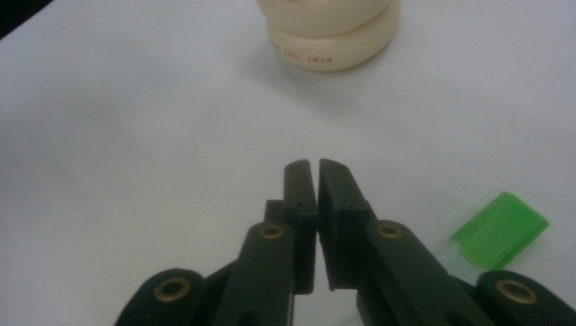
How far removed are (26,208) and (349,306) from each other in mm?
253

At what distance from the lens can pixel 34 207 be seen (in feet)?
0.753

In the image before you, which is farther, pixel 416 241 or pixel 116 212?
pixel 116 212

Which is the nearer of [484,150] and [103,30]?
[484,150]

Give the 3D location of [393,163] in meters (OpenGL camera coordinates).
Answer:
(0.065, 0.000, -0.182)

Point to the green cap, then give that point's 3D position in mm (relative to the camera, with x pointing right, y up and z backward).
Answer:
[500, 228], at (100, -31, -138)

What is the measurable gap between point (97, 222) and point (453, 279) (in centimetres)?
23.0

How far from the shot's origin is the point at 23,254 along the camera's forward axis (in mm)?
211

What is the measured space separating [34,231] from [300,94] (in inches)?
8.82

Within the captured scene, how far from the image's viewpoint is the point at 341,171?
9.3 centimetres

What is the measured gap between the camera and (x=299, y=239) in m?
0.074

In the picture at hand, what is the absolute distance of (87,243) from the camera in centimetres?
20.4

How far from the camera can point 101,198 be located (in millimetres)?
219

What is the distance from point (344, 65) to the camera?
0.701 ft

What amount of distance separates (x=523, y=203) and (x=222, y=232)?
0.164 metres

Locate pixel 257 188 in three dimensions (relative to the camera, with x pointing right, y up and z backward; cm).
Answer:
(-2.0, -1.7, -19.5)

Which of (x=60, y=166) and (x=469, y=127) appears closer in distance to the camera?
(x=469, y=127)

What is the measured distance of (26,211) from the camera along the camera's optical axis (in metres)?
0.229
